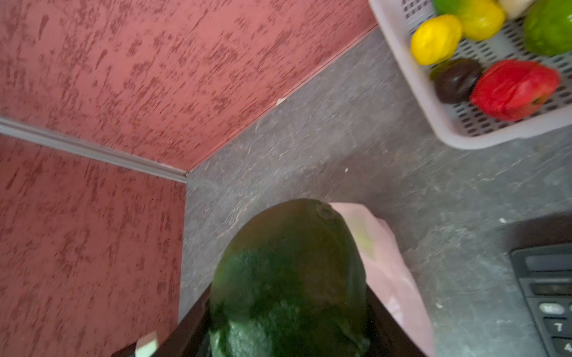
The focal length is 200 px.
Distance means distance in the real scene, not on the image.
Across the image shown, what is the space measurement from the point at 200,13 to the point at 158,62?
158mm

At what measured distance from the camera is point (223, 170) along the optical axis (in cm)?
71.1

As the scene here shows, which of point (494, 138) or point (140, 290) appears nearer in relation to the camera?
point (494, 138)

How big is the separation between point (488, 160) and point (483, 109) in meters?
0.07

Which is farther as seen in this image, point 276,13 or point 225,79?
point 225,79

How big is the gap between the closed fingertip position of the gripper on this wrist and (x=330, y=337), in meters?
0.04

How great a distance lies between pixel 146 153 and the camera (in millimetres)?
764

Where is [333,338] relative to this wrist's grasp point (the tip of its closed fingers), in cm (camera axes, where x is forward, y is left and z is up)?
(-3.7, -1.6, 0.6)

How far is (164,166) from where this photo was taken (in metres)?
0.85

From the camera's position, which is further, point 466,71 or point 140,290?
point 140,290

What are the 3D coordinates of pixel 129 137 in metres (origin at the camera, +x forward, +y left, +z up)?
(0.679, 0.521, 0.114)

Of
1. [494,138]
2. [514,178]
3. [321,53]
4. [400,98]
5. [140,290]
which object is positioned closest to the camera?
[494,138]

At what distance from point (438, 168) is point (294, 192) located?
28.6 cm

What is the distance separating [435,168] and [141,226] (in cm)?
88.1

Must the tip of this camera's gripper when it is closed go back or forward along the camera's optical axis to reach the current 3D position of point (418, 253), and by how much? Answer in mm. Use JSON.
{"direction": "forward", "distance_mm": 222}

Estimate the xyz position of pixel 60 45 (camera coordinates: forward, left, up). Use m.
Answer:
(0.417, 0.463, 0.250)

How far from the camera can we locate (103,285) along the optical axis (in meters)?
0.59

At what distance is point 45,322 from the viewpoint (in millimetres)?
487

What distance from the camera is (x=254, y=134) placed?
0.66m

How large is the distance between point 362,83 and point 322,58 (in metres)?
0.15

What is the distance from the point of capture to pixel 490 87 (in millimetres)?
264

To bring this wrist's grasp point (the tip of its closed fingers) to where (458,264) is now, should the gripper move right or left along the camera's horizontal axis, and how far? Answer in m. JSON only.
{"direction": "right", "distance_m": 0.251}

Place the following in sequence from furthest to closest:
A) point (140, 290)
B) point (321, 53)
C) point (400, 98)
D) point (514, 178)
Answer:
point (140, 290)
point (321, 53)
point (400, 98)
point (514, 178)

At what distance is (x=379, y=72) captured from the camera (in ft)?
1.43

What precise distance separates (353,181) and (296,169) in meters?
0.15

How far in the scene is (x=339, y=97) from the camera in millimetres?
486

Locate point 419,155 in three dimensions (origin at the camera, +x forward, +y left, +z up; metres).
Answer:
(0.350, -0.239, 0.030)
